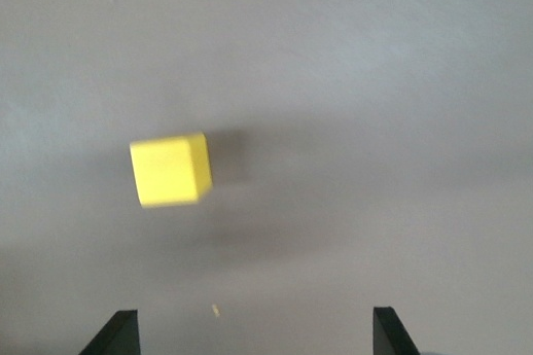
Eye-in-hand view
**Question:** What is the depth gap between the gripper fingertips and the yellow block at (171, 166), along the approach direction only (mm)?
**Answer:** 164 millimeters.

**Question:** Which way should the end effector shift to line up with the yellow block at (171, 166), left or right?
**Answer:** Left.

